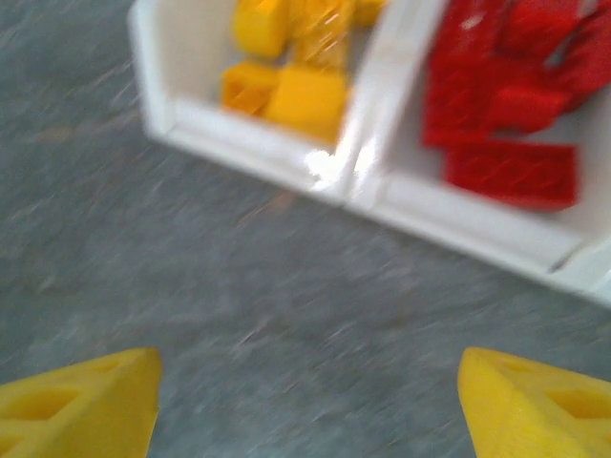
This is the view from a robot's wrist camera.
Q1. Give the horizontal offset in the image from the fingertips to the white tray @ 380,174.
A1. Measured left/right from the fingertips, the white tray sits 3.2 cm right.

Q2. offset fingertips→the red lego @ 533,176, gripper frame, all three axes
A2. Along the gripper's own axes, the red lego @ 533,176 is offset from the fingertips by 11.6 cm right, 1.1 cm up and 11.5 cm forward.

